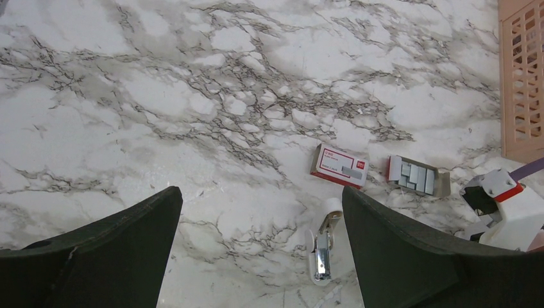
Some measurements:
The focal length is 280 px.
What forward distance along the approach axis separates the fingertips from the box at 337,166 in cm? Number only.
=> 13.3
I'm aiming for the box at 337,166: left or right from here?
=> right
